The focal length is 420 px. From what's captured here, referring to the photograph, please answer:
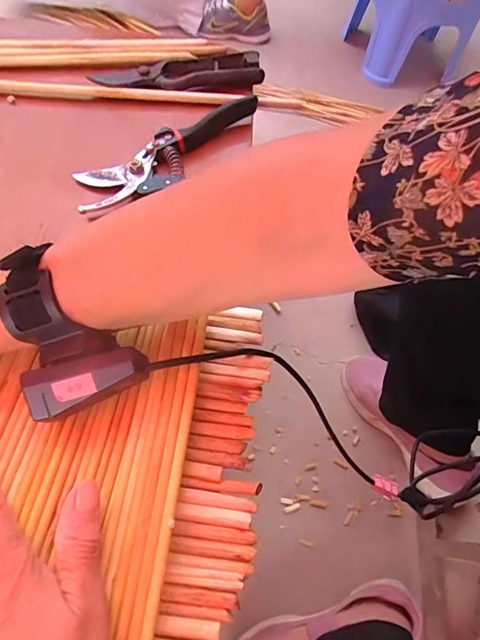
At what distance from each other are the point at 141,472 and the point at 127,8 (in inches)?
53.82

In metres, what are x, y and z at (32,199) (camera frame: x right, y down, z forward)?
(-0.205, -0.119, 0.416)

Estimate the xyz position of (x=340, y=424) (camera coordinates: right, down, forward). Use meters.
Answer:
(0.163, 0.171, 0.686)

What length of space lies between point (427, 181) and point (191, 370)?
17.6 cm

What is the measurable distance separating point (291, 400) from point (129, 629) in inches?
20.10

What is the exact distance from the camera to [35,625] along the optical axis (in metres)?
0.19

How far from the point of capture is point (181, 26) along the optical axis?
124.3 centimetres

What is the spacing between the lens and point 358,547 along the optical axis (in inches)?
23.72

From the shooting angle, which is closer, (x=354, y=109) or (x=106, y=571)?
(x=106, y=571)

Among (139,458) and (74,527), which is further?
(139,458)

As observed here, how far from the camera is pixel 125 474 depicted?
0.829 ft

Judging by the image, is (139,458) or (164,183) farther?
(164,183)

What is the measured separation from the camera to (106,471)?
25.9 centimetres

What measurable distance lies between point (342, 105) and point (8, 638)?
4.080 ft

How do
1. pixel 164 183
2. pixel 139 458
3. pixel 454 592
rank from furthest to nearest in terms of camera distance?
pixel 454 592
pixel 164 183
pixel 139 458

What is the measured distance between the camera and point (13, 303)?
9.18 inches

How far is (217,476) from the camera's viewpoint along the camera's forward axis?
0.27 m

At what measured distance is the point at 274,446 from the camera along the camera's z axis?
66.4cm

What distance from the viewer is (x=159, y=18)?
48.16 inches

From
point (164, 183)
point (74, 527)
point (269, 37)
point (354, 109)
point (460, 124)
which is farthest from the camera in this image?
point (269, 37)

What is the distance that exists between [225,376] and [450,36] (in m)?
1.37

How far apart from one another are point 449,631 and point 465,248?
2.005ft

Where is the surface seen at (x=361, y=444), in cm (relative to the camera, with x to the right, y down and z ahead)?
(19.5, 19.9, 67.7)
